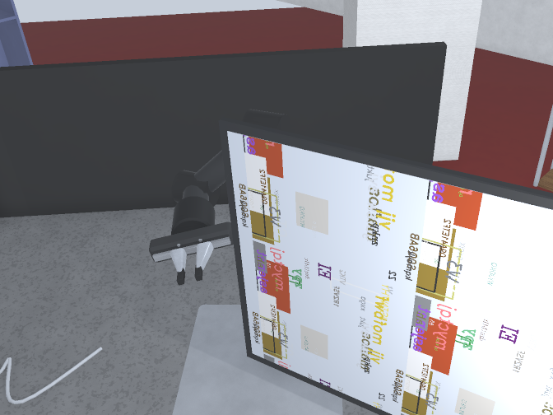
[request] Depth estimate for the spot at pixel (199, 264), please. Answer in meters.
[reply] 0.827 m.
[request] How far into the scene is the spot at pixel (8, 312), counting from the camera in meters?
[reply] 0.986 m.
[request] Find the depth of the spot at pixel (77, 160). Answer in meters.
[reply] 1.151 m.
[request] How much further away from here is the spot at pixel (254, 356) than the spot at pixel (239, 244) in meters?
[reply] 0.097 m.
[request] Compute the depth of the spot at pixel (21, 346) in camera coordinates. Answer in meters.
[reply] 0.921 m.
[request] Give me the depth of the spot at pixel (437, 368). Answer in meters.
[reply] 0.539 m.
